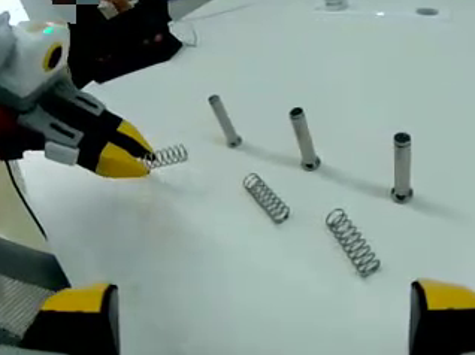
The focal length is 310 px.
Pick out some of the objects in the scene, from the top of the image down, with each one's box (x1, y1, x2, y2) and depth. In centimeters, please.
metal rod: [208, 94, 242, 148]; 32.1 cm
metal rod: [290, 107, 321, 172]; 26.3 cm
metal rod: [391, 133, 414, 203]; 21.0 cm

